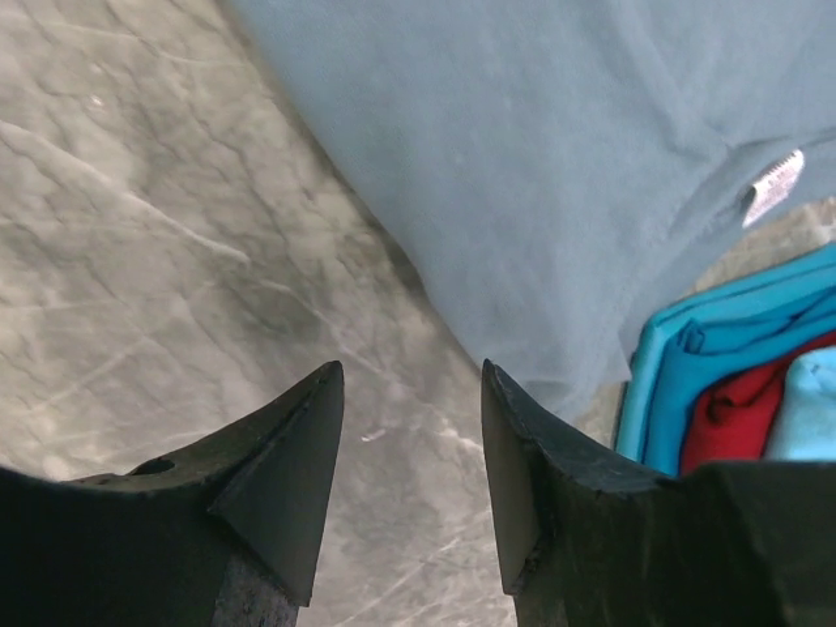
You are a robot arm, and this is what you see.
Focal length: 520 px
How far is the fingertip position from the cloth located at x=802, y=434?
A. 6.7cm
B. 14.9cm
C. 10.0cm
B. 14.9cm
